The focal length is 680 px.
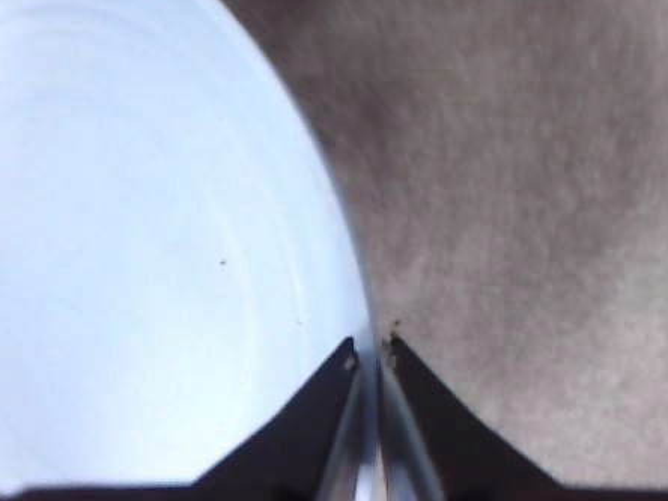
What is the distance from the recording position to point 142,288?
0.182 metres

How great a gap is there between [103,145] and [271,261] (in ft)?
0.179

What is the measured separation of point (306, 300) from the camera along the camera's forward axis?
0.158m

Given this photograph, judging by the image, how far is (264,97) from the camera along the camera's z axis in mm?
148

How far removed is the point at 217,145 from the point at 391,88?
0.112m

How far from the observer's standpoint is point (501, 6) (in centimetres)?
23.5

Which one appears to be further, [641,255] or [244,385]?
[641,255]

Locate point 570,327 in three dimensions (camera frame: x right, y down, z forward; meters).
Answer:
(0.079, 0.026, 0.225)

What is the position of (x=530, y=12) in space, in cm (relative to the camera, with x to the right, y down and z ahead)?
(6.8, -8.3, 23.0)

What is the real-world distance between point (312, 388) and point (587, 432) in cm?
15.0

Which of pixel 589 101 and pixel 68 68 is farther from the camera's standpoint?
pixel 589 101

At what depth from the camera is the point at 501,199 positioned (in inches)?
9.26

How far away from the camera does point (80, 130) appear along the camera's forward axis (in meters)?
0.177

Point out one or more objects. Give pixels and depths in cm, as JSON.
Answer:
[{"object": "blue-grey plate", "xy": [91, 227], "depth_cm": 18.4}]

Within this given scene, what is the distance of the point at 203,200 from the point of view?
6.61 inches

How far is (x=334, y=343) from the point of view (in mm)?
153

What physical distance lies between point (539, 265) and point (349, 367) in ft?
0.441

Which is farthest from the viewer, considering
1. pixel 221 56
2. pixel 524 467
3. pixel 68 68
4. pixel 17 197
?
pixel 17 197
